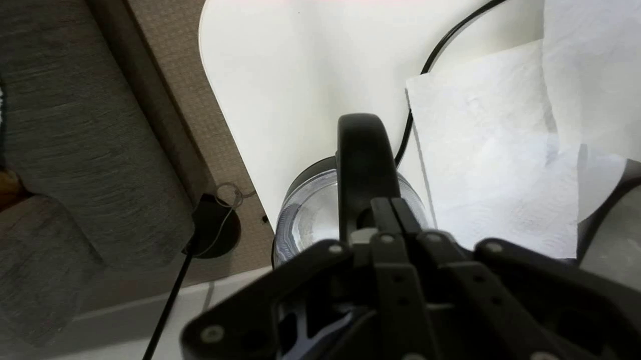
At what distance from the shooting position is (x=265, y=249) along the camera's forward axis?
55.21 inches

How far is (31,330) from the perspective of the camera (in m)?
0.677

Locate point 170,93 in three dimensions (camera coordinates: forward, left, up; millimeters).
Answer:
(1088, 450, 264)

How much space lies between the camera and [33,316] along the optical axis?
2.230 feet

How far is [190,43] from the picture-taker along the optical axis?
1023 millimetres

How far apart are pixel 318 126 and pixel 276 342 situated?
30.4 centimetres

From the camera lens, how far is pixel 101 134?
0.718 metres

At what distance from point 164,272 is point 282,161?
4.059ft

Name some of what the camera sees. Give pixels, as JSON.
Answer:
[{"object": "handle", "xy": [365, 155]}]

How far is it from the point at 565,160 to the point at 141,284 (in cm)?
151.1

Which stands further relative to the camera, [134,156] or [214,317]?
[134,156]

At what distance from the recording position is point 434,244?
12.4 centimetres

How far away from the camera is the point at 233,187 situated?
125.3 cm

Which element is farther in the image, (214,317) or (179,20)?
(179,20)

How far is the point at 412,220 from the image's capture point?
0.146m

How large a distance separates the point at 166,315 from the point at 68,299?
1.160ft

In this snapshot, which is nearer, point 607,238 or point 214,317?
point 214,317

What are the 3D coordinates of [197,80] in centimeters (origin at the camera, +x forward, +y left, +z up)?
(107.4, 36.4, 29.8)
